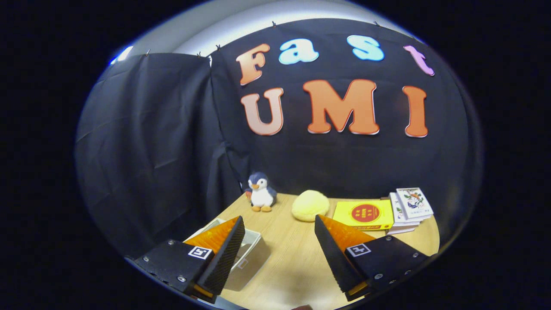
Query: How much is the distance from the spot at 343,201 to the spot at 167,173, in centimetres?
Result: 115.6 centimetres.
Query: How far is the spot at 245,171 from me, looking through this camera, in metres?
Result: 1.156 metres.
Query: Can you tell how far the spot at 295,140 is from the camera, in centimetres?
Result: 82.6 centimetres.
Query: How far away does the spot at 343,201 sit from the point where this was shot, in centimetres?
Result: 69.9 centimetres.
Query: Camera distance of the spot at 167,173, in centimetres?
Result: 75.9 centimetres.
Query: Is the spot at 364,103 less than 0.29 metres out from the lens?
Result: No.
